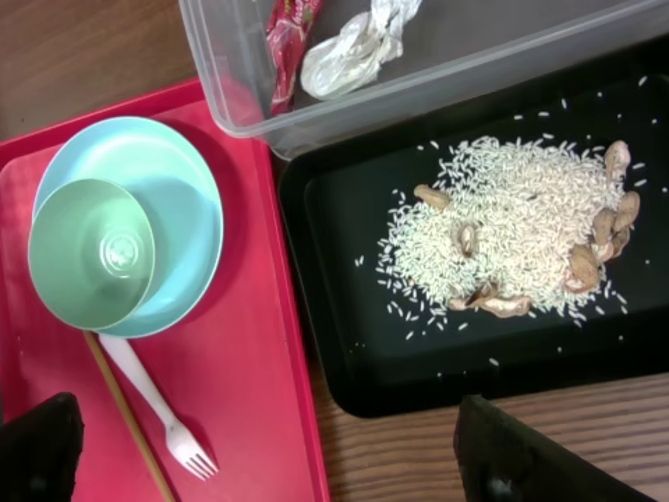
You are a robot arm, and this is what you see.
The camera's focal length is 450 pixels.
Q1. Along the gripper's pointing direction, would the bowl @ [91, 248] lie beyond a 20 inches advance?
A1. no

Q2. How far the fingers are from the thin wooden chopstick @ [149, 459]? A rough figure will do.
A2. approx. 14 inches

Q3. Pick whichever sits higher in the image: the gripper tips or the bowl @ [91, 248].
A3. the bowl @ [91, 248]

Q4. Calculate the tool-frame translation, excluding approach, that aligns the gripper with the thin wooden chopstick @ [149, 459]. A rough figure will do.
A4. left by 4 inches and down by 10 inches

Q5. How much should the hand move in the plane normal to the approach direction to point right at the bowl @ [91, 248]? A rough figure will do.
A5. left by 6 inches and down by 4 inches

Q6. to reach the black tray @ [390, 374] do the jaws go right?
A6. yes

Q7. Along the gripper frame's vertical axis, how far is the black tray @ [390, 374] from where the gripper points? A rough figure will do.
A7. down by 6 inches

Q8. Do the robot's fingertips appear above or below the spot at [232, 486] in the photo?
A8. above

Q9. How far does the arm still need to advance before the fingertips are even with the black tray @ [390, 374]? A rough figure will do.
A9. approx. 8 inches

